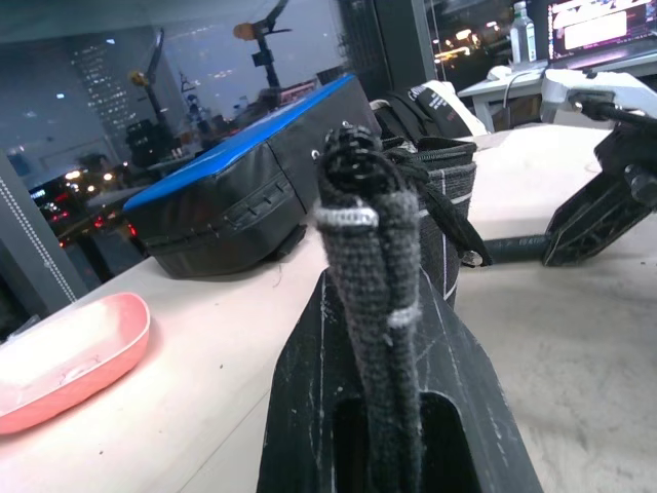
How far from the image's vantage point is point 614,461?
6.28 inches

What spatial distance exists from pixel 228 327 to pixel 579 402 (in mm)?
275

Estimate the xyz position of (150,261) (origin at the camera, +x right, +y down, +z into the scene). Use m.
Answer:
(-0.273, 0.017, 0.623)

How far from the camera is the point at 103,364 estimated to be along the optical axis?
0.318 meters

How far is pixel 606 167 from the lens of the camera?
0.773ft

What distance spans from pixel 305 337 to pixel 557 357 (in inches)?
7.69

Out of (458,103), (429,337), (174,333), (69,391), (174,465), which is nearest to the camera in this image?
(429,337)

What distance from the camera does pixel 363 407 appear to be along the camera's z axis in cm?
6.0

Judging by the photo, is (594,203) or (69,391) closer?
(594,203)

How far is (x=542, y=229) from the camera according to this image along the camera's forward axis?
33.4 cm

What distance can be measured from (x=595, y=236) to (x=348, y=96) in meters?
0.426

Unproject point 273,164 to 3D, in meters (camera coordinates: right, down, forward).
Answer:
(-0.060, -0.094, 0.446)

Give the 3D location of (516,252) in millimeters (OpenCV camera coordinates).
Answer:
(141, 1, 303)

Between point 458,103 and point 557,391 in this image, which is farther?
point 458,103

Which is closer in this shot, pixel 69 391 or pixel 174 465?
pixel 174 465

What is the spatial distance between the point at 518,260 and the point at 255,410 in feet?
0.708

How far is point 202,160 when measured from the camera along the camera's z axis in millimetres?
473

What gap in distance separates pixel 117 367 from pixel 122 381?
17mm

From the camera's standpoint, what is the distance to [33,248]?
75.3 cm

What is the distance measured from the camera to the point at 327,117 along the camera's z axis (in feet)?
1.770

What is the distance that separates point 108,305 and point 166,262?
0.353 ft

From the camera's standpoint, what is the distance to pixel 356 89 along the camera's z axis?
0.631 metres

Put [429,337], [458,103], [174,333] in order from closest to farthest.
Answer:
[429,337], [174,333], [458,103]
